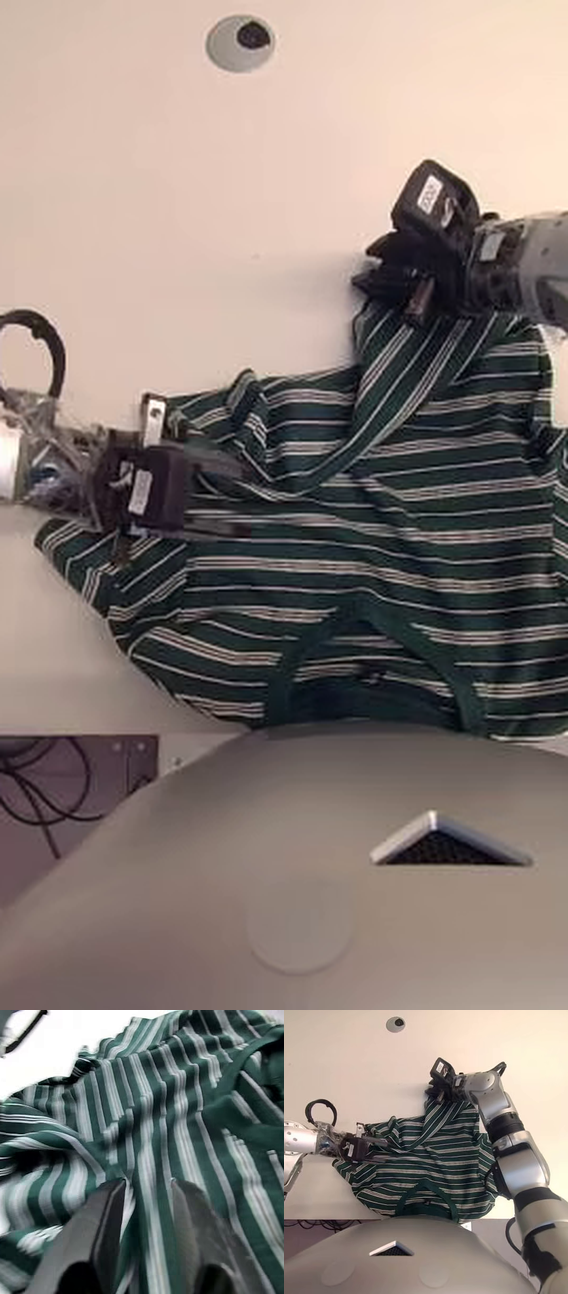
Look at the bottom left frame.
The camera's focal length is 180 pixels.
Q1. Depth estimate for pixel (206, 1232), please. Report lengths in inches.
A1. around 2.3 in

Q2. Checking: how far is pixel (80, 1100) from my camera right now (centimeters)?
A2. around 25.4 cm

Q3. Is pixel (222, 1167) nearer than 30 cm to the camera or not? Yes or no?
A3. yes

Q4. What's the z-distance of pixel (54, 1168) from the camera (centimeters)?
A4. around 19.6 cm

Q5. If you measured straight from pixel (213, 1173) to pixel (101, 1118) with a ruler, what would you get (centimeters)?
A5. around 14.6 cm

